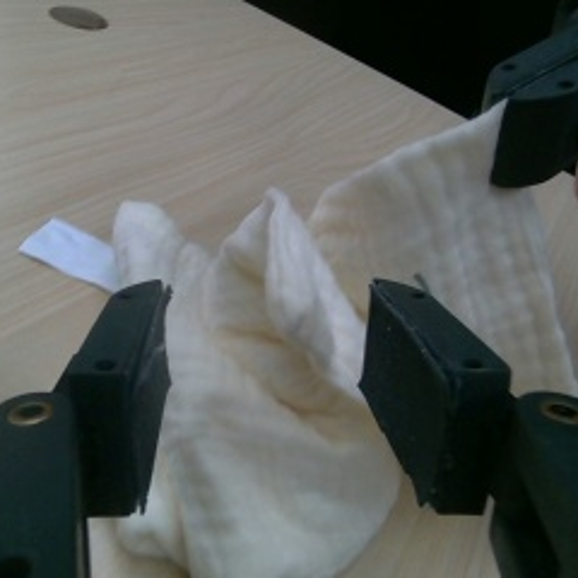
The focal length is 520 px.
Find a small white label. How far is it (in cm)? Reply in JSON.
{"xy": [71, 254], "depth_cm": 24.3}
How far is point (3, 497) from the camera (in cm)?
5.3
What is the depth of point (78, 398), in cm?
7.2
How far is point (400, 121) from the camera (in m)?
0.469
